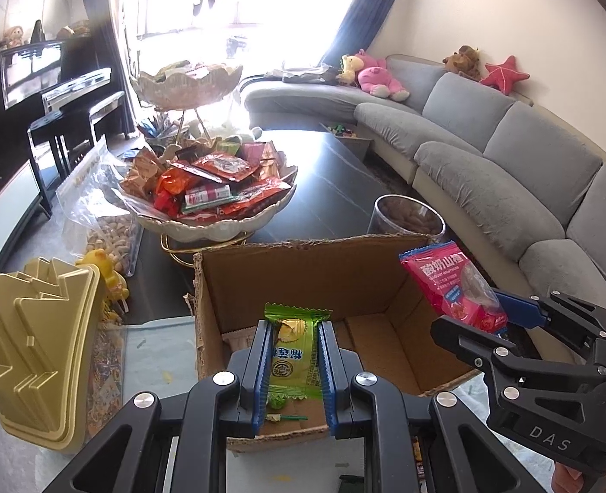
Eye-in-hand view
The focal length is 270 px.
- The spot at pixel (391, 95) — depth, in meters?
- About 1.794 m.
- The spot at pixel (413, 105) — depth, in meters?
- About 1.782 m.
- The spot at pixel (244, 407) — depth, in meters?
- About 0.064 m.
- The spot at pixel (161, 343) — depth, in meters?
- About 0.282 m.
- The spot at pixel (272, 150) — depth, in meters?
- About 0.464 m.
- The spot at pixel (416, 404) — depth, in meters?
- About 0.064 m.
